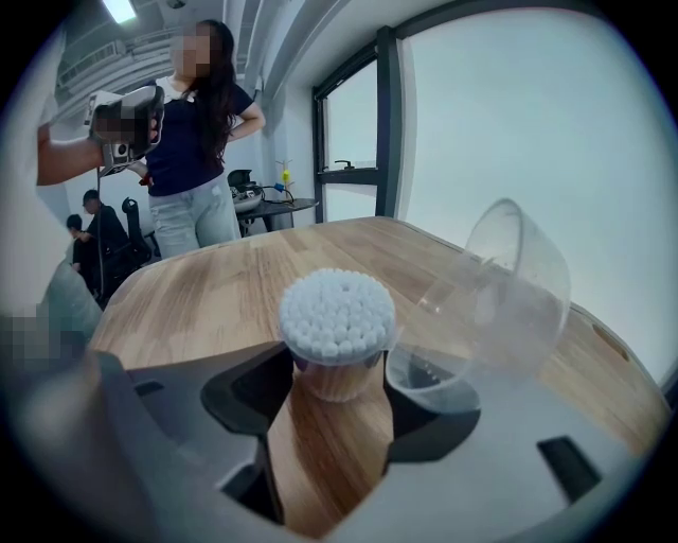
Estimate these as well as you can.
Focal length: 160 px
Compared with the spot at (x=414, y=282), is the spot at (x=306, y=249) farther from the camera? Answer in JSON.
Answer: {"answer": true}
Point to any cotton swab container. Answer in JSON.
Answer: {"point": [335, 384]}
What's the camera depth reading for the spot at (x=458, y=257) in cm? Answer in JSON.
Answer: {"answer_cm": 27.2}
